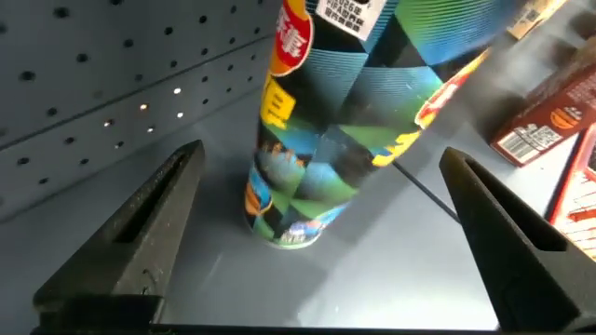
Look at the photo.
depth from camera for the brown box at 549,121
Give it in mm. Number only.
283
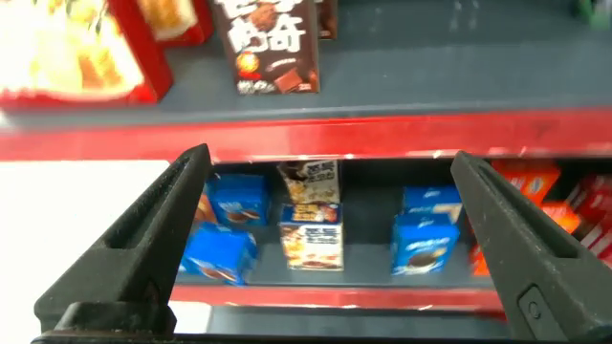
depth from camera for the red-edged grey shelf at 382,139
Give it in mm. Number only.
305
